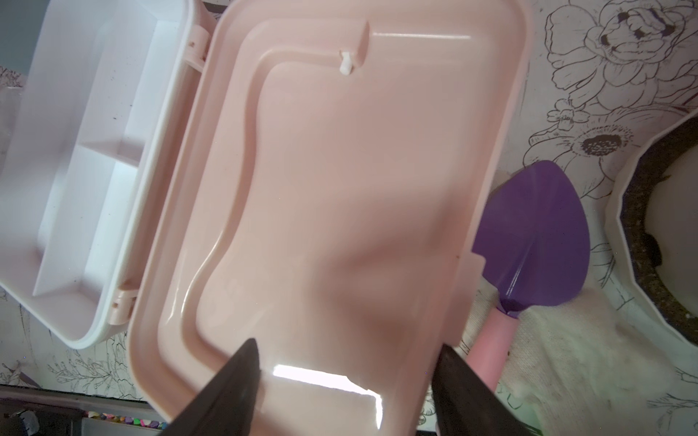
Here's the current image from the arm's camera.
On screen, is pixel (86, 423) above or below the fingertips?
Below
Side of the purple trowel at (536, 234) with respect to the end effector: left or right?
Right
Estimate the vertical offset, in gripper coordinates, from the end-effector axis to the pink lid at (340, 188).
Up: 1.8 inches
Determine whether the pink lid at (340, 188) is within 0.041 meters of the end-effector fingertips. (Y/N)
N
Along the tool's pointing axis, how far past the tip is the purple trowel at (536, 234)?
3.6 inches
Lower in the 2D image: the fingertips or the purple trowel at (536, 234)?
The fingertips
